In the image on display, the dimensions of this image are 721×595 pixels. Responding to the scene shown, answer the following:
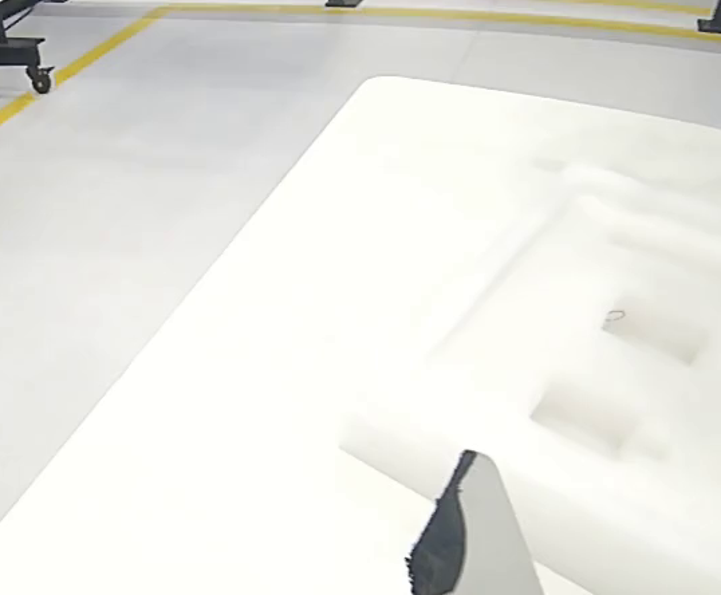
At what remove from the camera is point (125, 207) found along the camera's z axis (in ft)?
5.676

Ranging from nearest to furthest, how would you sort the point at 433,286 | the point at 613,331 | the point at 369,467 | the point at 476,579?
the point at 476,579, the point at 369,467, the point at 613,331, the point at 433,286

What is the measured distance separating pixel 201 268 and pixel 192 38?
174.6 centimetres

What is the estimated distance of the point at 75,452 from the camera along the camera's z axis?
12.54 inches

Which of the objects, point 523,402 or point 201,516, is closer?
point 201,516

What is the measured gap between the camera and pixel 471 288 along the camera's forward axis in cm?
42.8

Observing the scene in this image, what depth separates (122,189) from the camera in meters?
1.813

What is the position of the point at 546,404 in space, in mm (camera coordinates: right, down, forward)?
(90, 54, 361)

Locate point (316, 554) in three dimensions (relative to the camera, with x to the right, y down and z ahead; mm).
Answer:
(-16, 118, 298)

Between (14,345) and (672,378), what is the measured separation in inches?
48.01

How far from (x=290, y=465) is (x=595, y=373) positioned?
16.7cm

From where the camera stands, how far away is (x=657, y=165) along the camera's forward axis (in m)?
0.669

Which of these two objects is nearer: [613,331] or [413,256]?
[613,331]

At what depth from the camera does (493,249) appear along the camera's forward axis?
46.6cm

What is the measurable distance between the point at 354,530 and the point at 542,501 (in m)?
0.082

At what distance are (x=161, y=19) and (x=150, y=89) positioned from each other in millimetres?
893

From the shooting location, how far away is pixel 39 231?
5.306ft

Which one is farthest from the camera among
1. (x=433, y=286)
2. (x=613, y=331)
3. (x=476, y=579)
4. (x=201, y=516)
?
(x=433, y=286)

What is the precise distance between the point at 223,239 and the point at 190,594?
141.8cm

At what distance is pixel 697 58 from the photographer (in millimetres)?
2784

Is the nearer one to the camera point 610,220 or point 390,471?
point 390,471

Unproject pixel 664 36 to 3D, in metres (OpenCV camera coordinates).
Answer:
(1.052, -0.919, 2.937)

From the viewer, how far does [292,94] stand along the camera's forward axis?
2390 millimetres
